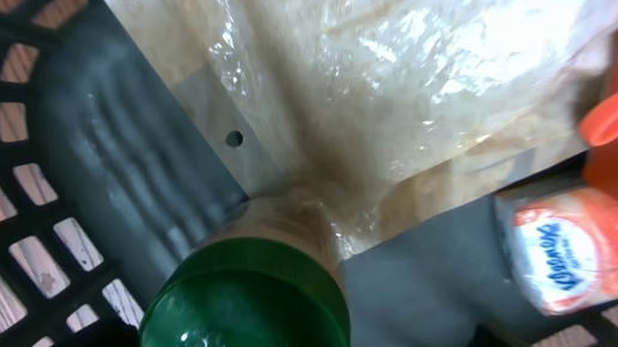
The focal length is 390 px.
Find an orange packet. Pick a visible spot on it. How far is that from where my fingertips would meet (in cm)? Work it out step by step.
Where the fingertips would meet: pixel (295, 341), depth ≈ 9.5 cm
Orange packet: pixel (595, 253), depth ≈ 15.4 cm
Forward = object depth - fingertip depth = 15.4 - 9.5 = 5.9 cm
Right of the fingertips ≈ 11.9 cm
Down from the fingertips ≈ -1.3 cm
Distance = sqrt(forward^2 + right^2 + down^2) = sqrt(5.9^2 + 11.9^2 + (-1.3)^2) = 13.3 cm
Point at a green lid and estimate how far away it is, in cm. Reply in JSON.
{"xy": [245, 334], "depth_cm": 11.0}
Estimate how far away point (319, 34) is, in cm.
12.8
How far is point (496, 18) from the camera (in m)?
0.118
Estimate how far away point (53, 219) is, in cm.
17.0
